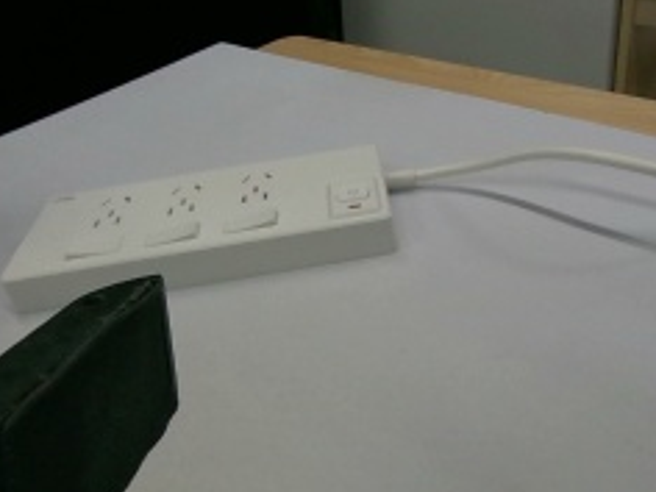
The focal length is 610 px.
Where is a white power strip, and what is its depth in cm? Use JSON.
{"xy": [254, 220], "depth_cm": 33.3}
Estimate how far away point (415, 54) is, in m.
1.764
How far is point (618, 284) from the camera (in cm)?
29.4
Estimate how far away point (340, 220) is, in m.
0.324
